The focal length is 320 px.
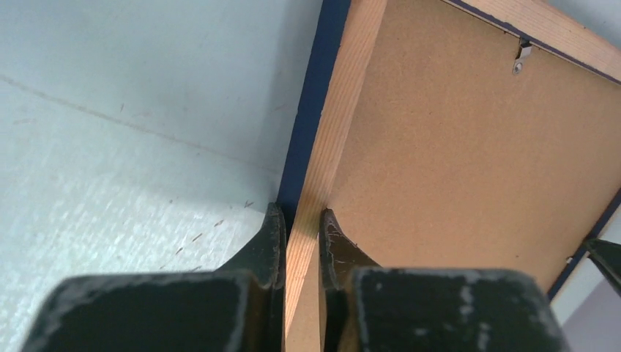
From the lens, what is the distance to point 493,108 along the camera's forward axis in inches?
7.43

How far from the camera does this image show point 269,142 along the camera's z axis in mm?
135

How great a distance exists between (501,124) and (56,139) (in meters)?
0.227

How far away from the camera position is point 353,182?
16.2cm

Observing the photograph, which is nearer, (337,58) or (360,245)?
(337,58)

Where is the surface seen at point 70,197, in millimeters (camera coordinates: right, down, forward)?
(-84, 7, 108)

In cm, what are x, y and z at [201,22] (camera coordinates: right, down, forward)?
(-3.7, -5.1, 10.3)

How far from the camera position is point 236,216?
5.65 inches

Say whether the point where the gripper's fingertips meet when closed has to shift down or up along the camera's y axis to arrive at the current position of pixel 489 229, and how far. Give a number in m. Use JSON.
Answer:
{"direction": "down", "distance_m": 0.024}

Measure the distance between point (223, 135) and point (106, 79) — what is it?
4.2cm

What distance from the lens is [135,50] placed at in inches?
3.87

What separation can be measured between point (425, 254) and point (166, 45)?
0.663ft

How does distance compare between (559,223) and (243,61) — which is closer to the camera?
(243,61)

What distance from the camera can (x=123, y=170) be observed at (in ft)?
0.368

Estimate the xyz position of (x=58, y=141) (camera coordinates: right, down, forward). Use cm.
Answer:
(-8.1, -1.2, 9.9)

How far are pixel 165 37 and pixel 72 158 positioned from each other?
0.050m

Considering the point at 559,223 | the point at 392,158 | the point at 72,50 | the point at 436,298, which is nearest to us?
the point at 436,298

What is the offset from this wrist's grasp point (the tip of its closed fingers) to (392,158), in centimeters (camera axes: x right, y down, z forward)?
(4.4, -2.8, 1.8)

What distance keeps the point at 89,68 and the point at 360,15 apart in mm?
92

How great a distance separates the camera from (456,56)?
0.517 ft

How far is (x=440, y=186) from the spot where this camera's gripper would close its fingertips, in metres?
0.096

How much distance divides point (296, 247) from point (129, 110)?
2.84 inches

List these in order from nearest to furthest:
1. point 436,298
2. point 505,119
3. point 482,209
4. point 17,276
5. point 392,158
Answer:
1. point 436,298
2. point 17,276
3. point 392,158
4. point 505,119
5. point 482,209

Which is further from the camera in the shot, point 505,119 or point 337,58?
point 505,119

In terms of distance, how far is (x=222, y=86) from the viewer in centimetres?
11.5

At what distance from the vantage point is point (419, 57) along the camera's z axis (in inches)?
5.80

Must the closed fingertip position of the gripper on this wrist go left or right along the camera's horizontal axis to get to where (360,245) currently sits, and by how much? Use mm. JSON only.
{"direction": "right", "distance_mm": 30}
